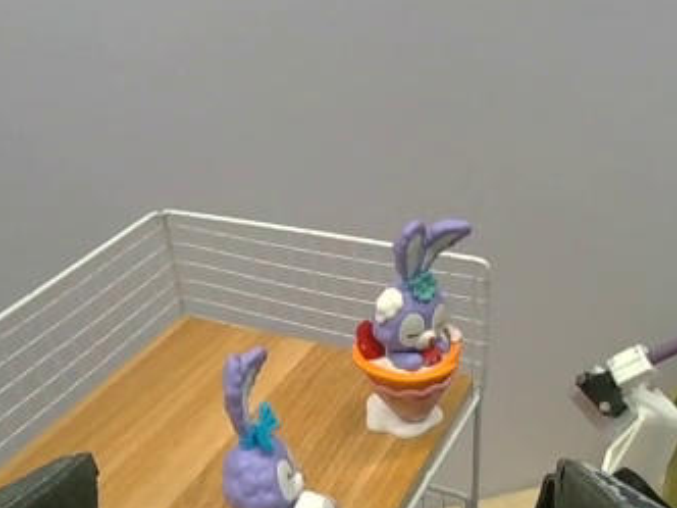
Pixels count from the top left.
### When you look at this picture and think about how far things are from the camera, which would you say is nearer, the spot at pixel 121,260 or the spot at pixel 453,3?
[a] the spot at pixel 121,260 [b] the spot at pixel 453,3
[a] the spot at pixel 121,260

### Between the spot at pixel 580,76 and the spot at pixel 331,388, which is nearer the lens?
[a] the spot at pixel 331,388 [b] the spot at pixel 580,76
[a] the spot at pixel 331,388

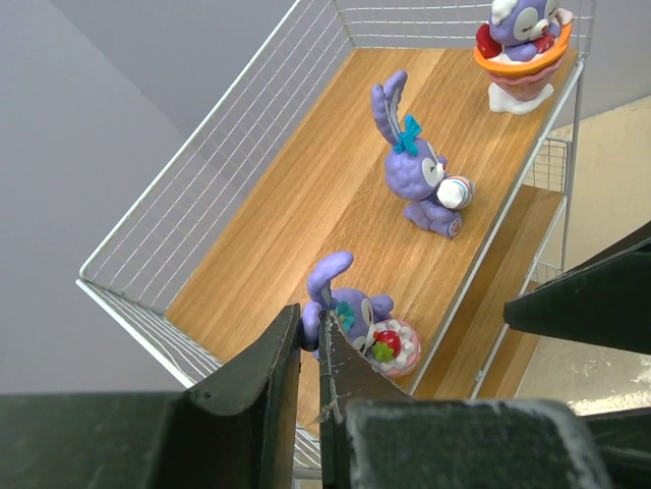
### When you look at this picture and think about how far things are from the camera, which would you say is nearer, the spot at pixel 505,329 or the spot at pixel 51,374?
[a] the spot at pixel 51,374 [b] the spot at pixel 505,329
[b] the spot at pixel 505,329

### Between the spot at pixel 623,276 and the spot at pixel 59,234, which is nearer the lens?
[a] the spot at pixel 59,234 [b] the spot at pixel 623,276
[b] the spot at pixel 623,276

